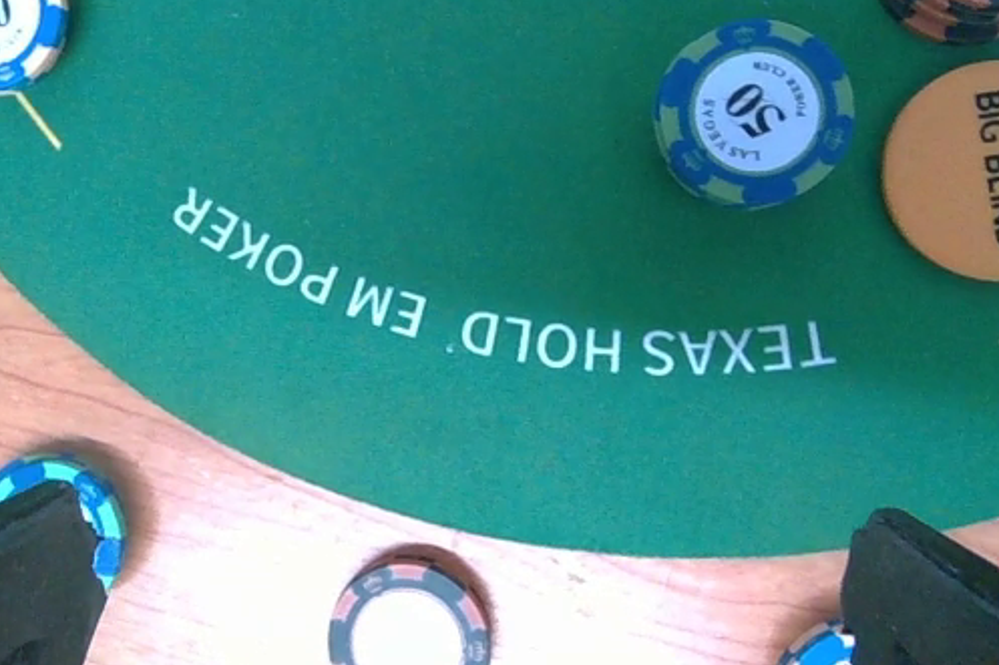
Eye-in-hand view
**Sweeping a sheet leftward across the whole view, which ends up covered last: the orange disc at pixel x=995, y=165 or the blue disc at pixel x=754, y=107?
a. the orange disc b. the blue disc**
b

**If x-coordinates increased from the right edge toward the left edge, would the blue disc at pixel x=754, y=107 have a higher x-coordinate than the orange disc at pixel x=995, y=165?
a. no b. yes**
b

